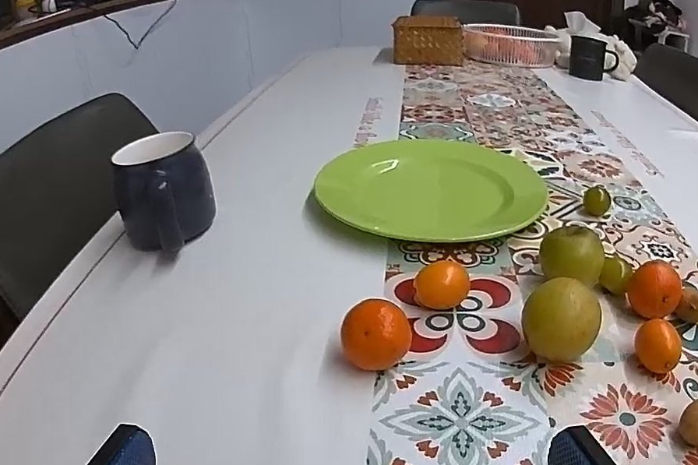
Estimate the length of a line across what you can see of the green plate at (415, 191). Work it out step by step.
Actual size ~ 21.9 cm
Edge pixels: (314, 190), (547, 190)
Size in the image = 547 - 314 = 233 px
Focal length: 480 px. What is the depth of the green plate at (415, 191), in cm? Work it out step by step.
Distance = focal length * actual size / size in the image = 480 * 21.9 / 233 = 45.1 cm
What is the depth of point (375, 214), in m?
0.420
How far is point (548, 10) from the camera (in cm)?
207.1
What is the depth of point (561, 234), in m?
0.313
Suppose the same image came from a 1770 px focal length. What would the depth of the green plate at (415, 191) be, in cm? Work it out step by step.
Distance = focal length * actual size / size in the image = 1770 * 21.9 / 233 = 166.4 cm
